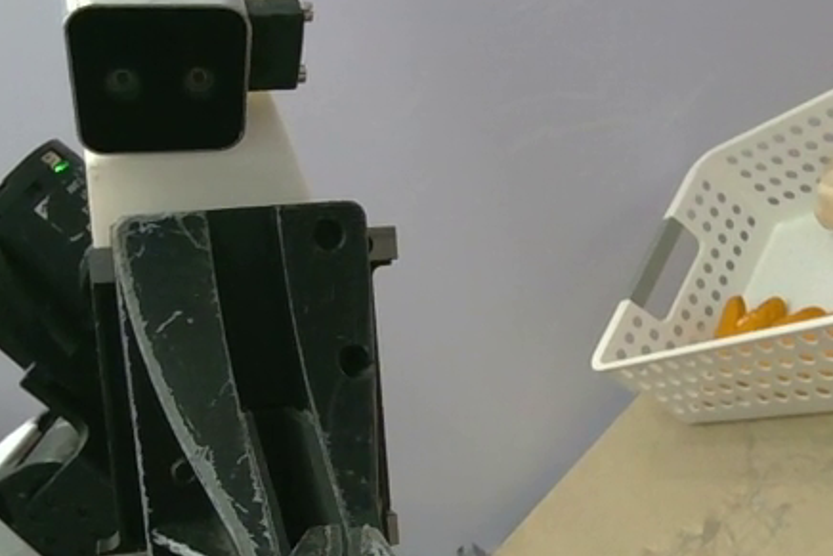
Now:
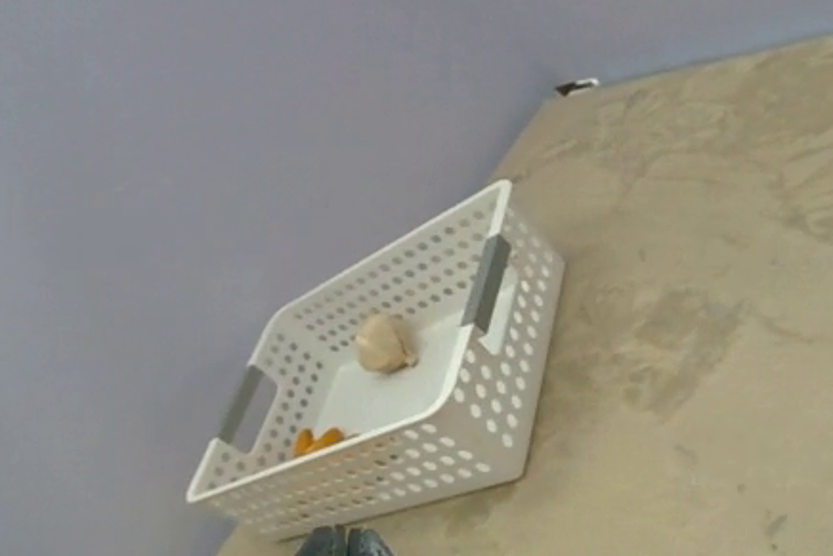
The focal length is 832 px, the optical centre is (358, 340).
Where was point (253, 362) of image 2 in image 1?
[672, 213]
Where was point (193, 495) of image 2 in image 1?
[600, 363]
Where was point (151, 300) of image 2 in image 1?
[557, 140]
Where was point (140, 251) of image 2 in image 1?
[548, 81]
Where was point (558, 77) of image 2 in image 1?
out of view
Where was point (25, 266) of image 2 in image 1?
[424, 100]
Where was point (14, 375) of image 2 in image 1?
[408, 220]
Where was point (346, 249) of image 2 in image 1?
[800, 76]
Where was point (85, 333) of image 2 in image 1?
[482, 176]
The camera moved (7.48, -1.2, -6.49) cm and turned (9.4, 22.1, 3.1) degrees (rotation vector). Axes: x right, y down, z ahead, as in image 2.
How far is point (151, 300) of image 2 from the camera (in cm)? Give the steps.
Match in image 1: (557, 140)
Lens distortion: small
With the camera's turn undone = (557, 140) rotated by (-9.4, -22.1, -3.1) degrees = (223, 282)
Parallax in x = 223 − 151 = 72 px
Pixels from centre = 223 − 358 = -135 px
Depth = (focal length × move right − pixels from centre × move ahead) / parallax = (832 × 7.48 − (-135) × (-6.49)) / 72 = (6223.36 − 876.15) / 72 = 5347.21 / 72 = 74.3 cm
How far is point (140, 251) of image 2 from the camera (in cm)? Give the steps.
Match in image 1: (548, 81)
Lens distortion: small
With the camera's turn undone = (548, 81) rotated by (-9.4, -22.1, -3.1) degrees = (211, 227)
Parallax in x = 211 − 140 = 71 px
Pixels from centre = 211 − 358 = -147 px
Depth = (focal length × move right − pixels from centre × move ahead) / parallax = (832 × 7.48 − (-147) × (-6.49)) / 71 = (6223.36 − 954.03) / 71 = 5269.33 / 71 = 74.2 cm
